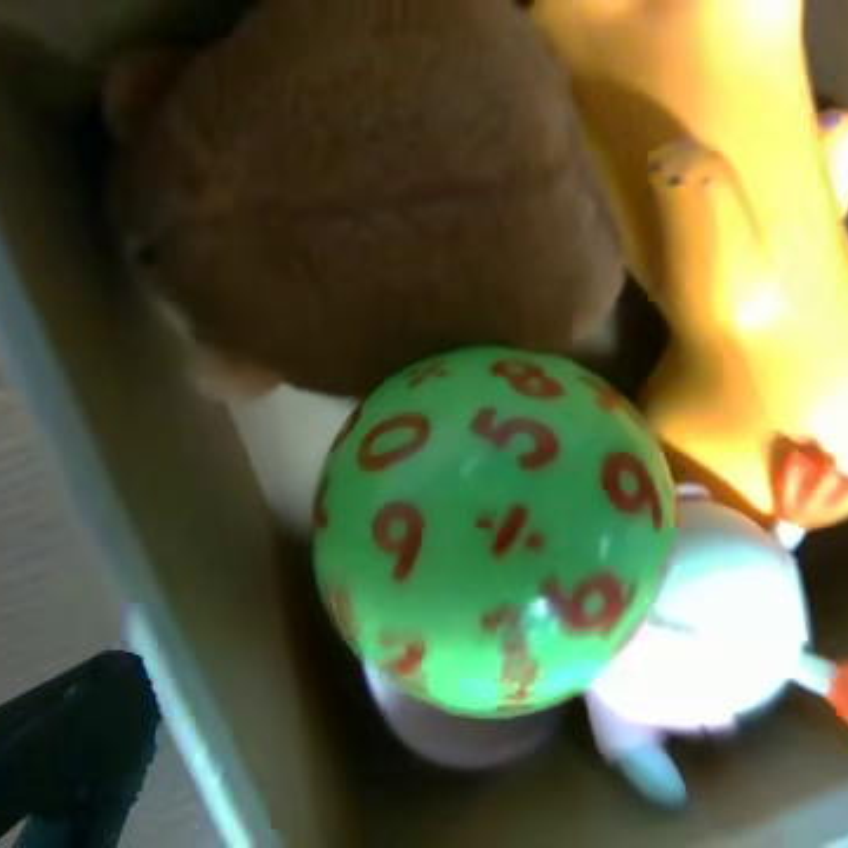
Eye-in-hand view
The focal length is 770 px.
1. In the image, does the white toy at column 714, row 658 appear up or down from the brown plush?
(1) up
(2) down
(2) down
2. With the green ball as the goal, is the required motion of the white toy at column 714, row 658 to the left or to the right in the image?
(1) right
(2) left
(2) left
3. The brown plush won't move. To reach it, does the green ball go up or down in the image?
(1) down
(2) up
(2) up
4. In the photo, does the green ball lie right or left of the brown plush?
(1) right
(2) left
(1) right
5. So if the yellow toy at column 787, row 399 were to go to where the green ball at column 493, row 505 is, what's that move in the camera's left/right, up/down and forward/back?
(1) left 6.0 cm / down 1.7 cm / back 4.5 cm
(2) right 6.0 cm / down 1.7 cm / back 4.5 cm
(1) left 6.0 cm / down 1.7 cm / back 4.5 cm
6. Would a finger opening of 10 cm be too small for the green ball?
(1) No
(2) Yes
(1) No
